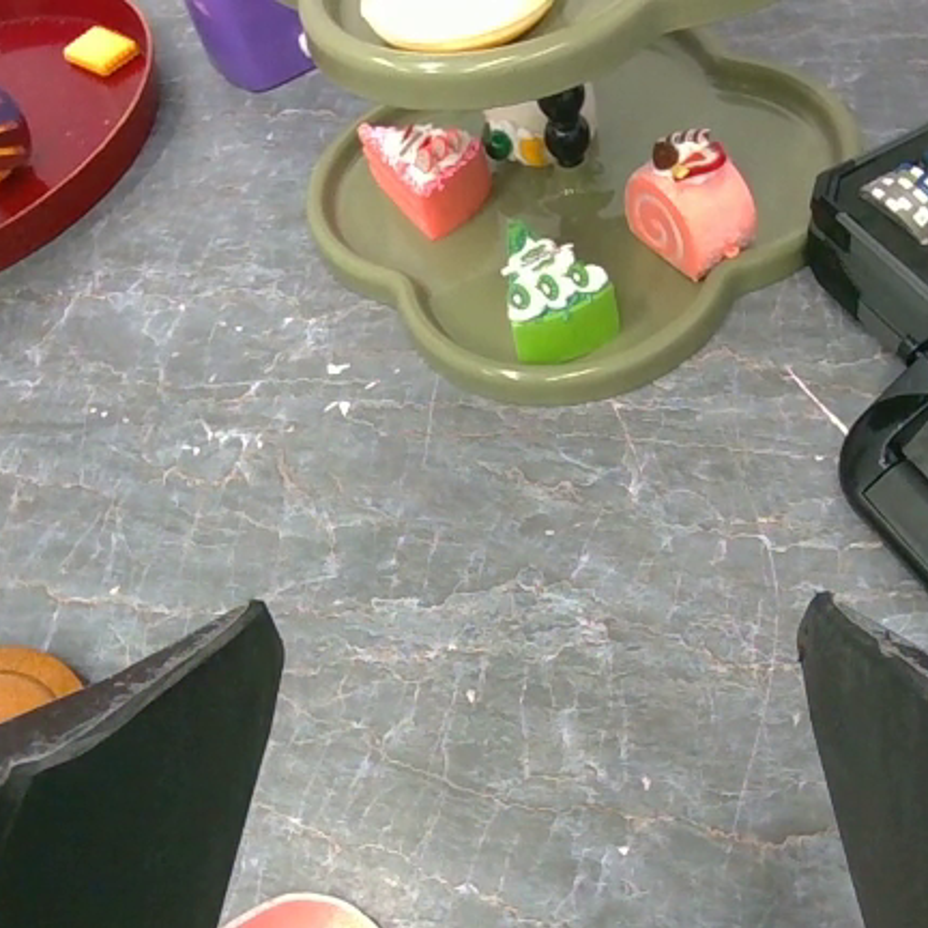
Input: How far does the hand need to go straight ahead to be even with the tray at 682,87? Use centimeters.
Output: About 42.0 centimeters along the axis.
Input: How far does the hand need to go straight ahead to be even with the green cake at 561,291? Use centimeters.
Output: About 24.4 centimeters along the axis.
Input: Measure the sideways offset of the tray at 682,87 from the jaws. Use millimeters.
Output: For the tray at 682,87: 75 millimeters to the right.
